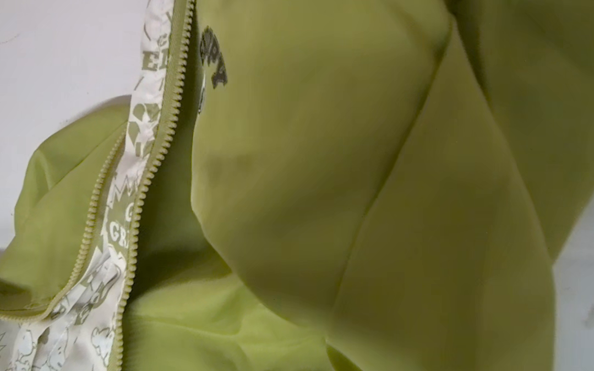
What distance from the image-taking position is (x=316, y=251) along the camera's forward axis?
0.12 m

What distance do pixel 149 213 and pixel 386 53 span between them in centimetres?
15.6

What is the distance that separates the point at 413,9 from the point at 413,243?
0.06 metres

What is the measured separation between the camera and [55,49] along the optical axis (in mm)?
306

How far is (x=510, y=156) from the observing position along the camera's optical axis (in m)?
0.11

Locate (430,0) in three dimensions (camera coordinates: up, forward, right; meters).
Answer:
(0.045, 0.101, 0.034)

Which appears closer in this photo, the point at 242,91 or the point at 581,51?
the point at 581,51

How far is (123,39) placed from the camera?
0.28m

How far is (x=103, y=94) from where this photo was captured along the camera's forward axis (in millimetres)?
284

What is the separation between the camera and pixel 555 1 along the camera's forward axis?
111mm

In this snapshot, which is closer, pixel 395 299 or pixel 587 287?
pixel 395 299

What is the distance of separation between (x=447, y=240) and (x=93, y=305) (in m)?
0.20

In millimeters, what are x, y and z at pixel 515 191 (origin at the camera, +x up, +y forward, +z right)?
(-2, 112, 61)

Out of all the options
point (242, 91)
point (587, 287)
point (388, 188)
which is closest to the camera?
point (388, 188)

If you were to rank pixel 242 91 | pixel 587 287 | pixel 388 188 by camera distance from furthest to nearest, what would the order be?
pixel 587 287, pixel 242 91, pixel 388 188

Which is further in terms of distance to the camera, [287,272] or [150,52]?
[150,52]

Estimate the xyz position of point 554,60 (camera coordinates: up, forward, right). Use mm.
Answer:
(33, 114, 72)

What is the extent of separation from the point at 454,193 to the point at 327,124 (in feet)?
0.13

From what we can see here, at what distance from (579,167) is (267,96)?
9.9cm

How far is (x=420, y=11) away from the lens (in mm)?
101

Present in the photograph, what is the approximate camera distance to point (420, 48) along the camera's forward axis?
101 mm

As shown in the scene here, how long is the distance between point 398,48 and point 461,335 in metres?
0.08

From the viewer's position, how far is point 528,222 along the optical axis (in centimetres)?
11.6
